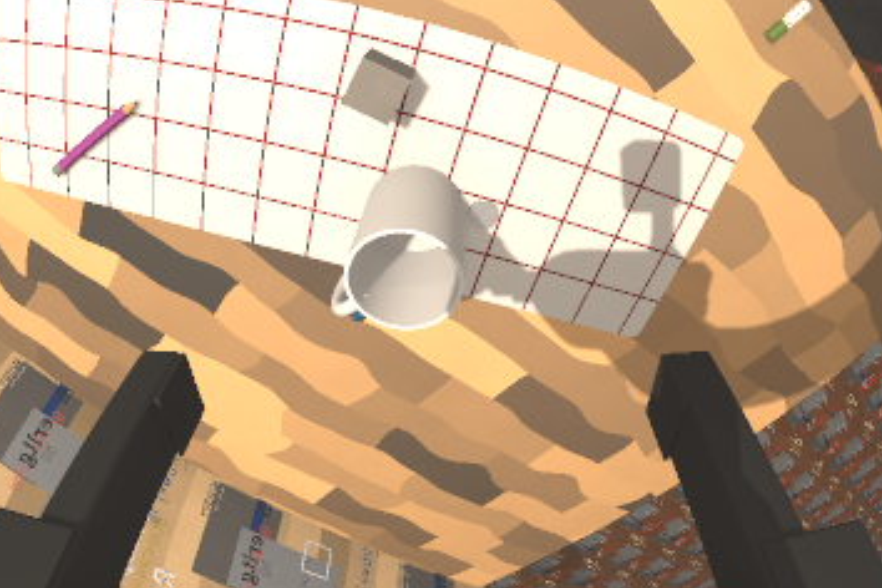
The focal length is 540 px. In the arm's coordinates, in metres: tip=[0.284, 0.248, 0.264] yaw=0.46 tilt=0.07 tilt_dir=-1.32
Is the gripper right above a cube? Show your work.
Cube: pixel (377, 85)
Where the gripper would land: (450, 76)
Error right in the image ≈ -0.046 m
Error up in the image ≈ 0.003 m
Image right, in the arm's axes = (cos(yaw), sin(yaw)) = (cos(0.46), sin(0.46)) = (0.896, 0.444)
Image up, in the arm's axes = (-sin(yaw), cos(yaw)) = (-0.444, 0.896)
Move = error right × image right + error up × image up = -0.046 × (0.896, 0.444) + 0.003 × (-0.444, 0.896) = (-0.043, -0.018) m
Target = tip + move = (0.284, 0.248) + (-0.043, -0.018) = (0.241, 0.230) m
Length of the move = √((-0.043)² + (-0.018)²) = 0.047 m
Lined up (within 0.02 m)? 0.047 ≥ 0.02, so no
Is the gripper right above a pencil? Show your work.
Pencil: pixel (93, 138)
Where the gripper would land: (450, 76)
Error right in the image ≈ -0.294 m
Error up in the image ≈ -0.024 m
Image right, in the arm's axes = (cos(yaw), sin(yaw)) = (cos(0.46), sin(0.46)) = (0.896, 0.444)
Image up, in the arm's axes = (-sin(yaw), cos(yaw)) = (-0.444, 0.896)
Move = error right × image right + error up × image up = -0.294 × (0.896, 0.444) + (-0.024) × (-0.444, 0.896) = (-0.253, -0.152) m
Target = tip + move = (0.284, 0.248) + (-0.253, -0.152) = (0.031, 0.096) m
Length of the move = √((-0.253)² + (-0.152)²) = 0.295 m
Lined up (within 0.02 m)? 0.295 ≥ 0.02, so no
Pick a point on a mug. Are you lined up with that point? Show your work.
Mug: pixel (407, 262)
Where the gripper would land: (450, 76)
Error right in the image ≈ -0.033 m
Error up in the image ≈ -0.139 m
Image right, in the arm's axes = (cos(yaw), sin(yaw)) = (cos(0.46), sin(0.46)) = (0.896, 0.444)
Image up, in the arm's axes = (-sin(yaw), cos(yaw)) = (-0.444, 0.896)
Move = error right × image right + error up × image up = -0.033 × (0.896, 0.444) + (-0.139) × (-0.444, 0.896) = (0.032, -0.139) m
Target = tip + move = (0.284, 0.248) + (0.032, -0.139) = (0.316, 0.109) m
Length of the move = √(0.032² + (-0.139)²) = 0.143 m
Lined up (within 0.02 m)? 0.143 ≥ 0.02, so no
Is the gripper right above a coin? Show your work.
Coin: pixel (484, 215)
Where the gripper would land: (450, 76)
Error right in the image ≈ 0.026 m
Error up in the image ≈ -0.108 m
Image right, in the arm's axes = (cos(yaw), sin(yaw)) = (cos(0.46), sin(0.46)) = (0.896, 0.444)
Image up, in the arm's axes = (-sin(yaw), cos(yaw)) = (-0.444, 0.896)
Move = error right × image right + error up × image up = 0.026 × (0.896, 0.444) + (-0.108) × (-0.444, 0.896) = (0.071, -0.085) m
Target = tip + move = (0.284, 0.248) + (0.071, -0.085) = (0.355, 0.163) m
Length of the move = √(0.071² + (-0.085)²) = 0.111 m
Lined up (within 0.02 m)? 0.111 ≥ 0.02, so no
